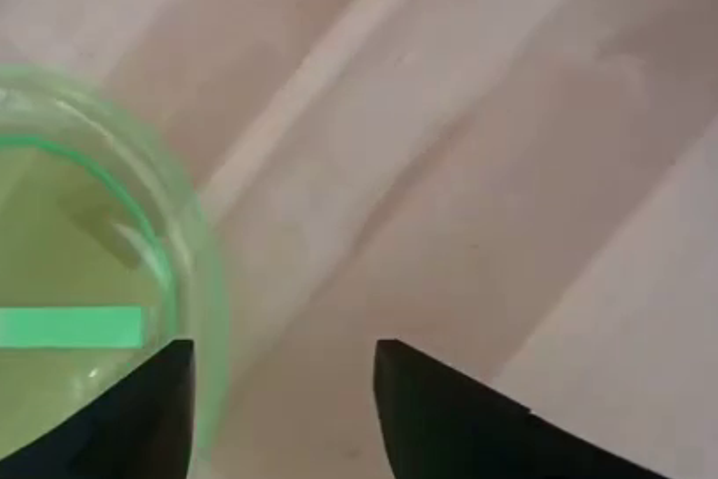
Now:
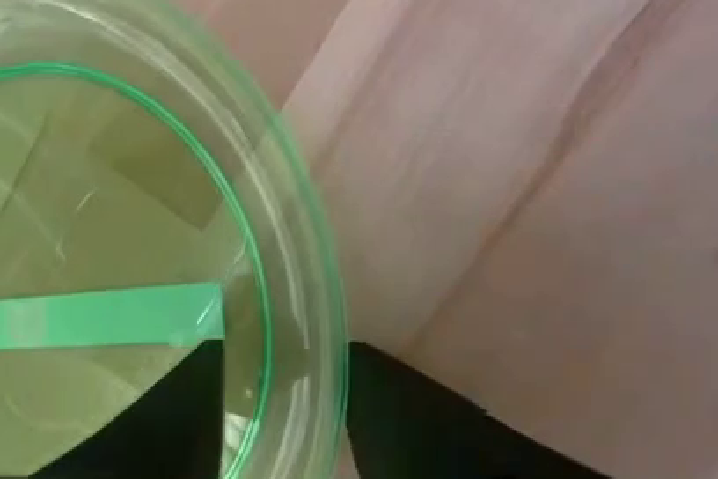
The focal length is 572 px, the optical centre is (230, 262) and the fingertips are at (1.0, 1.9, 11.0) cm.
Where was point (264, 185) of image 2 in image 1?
[181, 241]
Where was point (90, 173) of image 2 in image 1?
[54, 220]
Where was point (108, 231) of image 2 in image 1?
[62, 268]
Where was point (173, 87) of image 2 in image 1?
[128, 170]
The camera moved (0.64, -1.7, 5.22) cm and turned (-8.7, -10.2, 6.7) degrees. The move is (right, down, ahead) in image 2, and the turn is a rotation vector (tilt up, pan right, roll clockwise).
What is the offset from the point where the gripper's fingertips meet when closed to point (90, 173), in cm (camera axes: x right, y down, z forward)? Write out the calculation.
In image 1: (54, 220)
Lens distortion: small
Without the rotation = (54, 220) rotated by (8.7, 10.2, -6.7) degrees = (150, 149)
Parallax in x = 150 − 90 = 60 px
Pixels from centre = 150 − 230 = -80 px
Depth = (focal length × move right − pixels from centre × move ahead) ÷ parallax = (572 × 0.64 − (-80) × 5.22) ÷ 60 = (366.08 − (-417.6)) ÷ 60 = 783.68 ÷ 60 = 13.1 cm
Right of the camera = (x − centre x) × depth ÷ focal length = (90 − 230) × 13.1 ÷ 572 = -3.2 cm
Down from the camera = (y − centre y) × depth ÷ focal length = (173 − 262) × 13.1 ÷ 572 = -2.0 cm
Offset = (right, down, depth) − fingertips = (-3.2, -2.0, 13.1) − (1.0, 1.9, 11.0) = (-4.2, -3.9, 2.1) cm
Is that point where the fingertips would close? no
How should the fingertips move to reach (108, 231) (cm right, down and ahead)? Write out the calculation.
In image 1: (62, 268)
Lens distortion: small
Without the rotation = (62, 268) rotated by (8.7, 10.2, -6.7) degrees = (164, 195)
Parallax in x = 164 − 108 = 56 px
Pixels from centre = 164 − 230 = -66 px
Depth = (focal length × move right − pixels from centre × move ahead) ÷ parallax = (572 × 0.64 − (-66) × 5.22) ÷ 56 = (366.08 − (-344.52)) ÷ 56 = 710.6 ÷ 56 = 12.7 cm
Right of the camera = (x − centre x) × depth ÷ focal length = (108 − 230) × 12.7 ÷ 572 = -2.7 cm
Down from the camera = (y − centre y) × depth ÷ focal length = (231 − 262) × 12.7 ÷ 572 = -0.7 cm
Offset = (right, down, depth) − fingertips = (-2.7, -0.7, 12.7) − (1.0, 1.9, 11.0) = (-3.7, -2.6, 1.7) cm
Is that point where the fingertips would close? no
